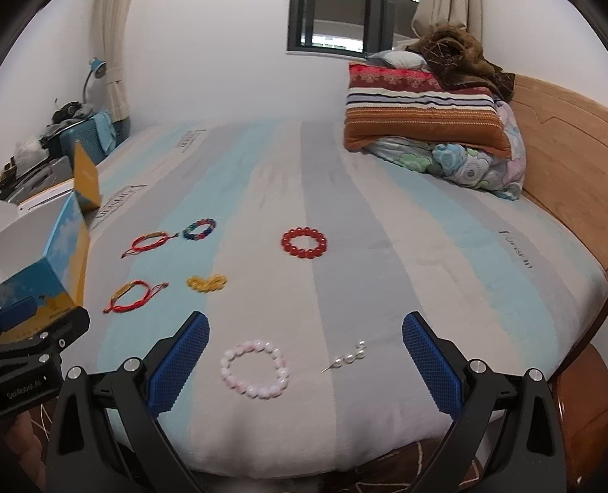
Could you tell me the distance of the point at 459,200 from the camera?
24.55 inches

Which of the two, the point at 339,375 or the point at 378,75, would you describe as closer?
the point at 339,375

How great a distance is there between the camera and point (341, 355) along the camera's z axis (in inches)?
9.81

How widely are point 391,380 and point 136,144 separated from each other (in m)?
1.364

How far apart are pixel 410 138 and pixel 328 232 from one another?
2.072 feet

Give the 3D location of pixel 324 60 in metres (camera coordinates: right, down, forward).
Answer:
(0.104, -0.985, 0.985)

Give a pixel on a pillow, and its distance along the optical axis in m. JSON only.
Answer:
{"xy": [430, 124], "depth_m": 0.685}

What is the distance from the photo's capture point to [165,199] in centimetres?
52.7

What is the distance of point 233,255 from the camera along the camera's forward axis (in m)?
0.373

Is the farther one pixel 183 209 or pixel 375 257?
pixel 183 209

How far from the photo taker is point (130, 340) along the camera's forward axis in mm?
231

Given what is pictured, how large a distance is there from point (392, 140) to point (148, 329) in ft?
3.084

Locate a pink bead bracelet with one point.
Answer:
[255,369]

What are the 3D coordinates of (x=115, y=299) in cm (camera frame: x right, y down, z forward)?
(-28.2, 7.8, 27.0)

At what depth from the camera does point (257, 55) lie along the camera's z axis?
0.950 meters

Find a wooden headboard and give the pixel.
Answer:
(567, 159)

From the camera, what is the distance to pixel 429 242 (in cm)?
43.0

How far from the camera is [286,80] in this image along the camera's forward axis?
1.048 metres

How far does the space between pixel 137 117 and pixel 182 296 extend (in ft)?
4.632

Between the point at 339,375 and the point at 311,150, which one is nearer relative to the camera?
the point at 339,375

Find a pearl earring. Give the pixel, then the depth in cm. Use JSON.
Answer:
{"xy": [347, 359], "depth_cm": 24.3}
